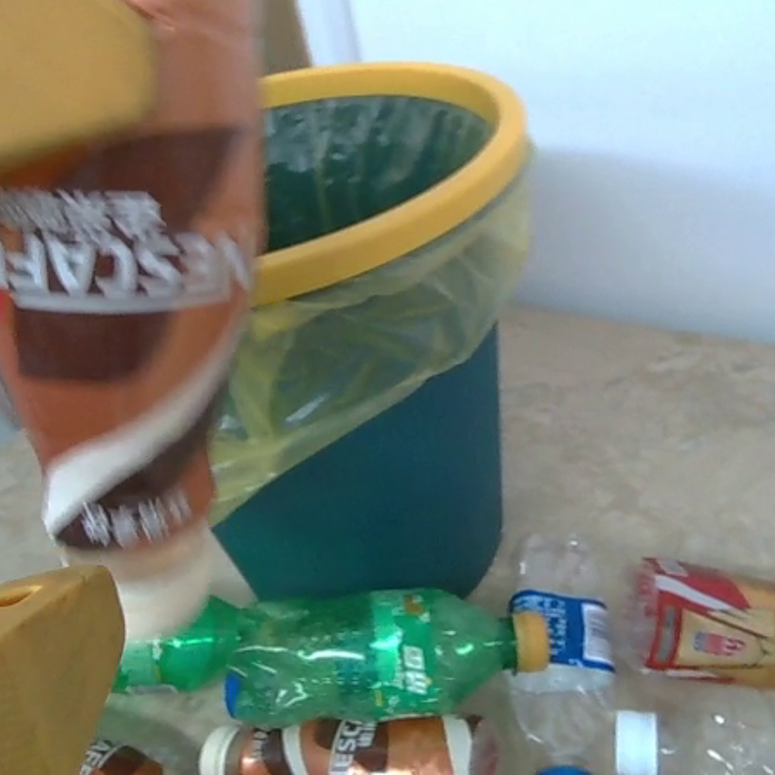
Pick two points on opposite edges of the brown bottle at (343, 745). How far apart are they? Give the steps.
Physical size ~ 16.4 cm
Edge pixels: (205, 745), (498, 745)
Size in pixels = 498 - 205 = 293 px
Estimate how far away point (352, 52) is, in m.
0.687
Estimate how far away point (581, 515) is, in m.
0.512
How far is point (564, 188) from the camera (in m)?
0.666
